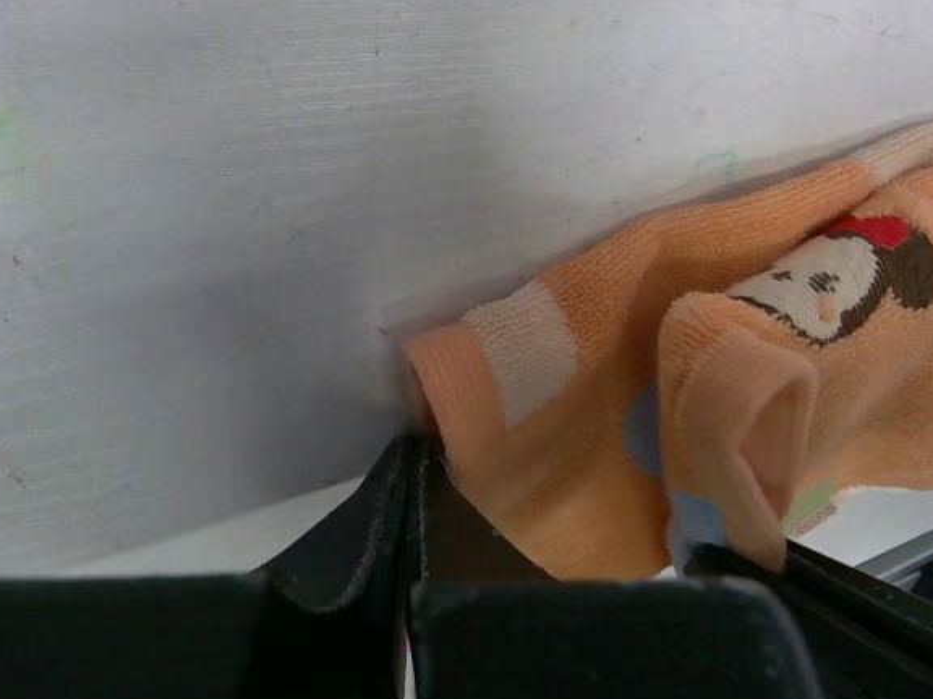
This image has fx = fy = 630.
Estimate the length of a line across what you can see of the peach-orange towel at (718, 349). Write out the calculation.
Actual span ≈ 7.3 cm
Edges: (673, 211), (784, 552)
Span in the image = √((784 - 673)² + (552 - 211)²) = 359 px
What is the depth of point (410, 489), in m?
0.108
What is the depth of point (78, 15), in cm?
8.5
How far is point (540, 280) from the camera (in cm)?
13.3
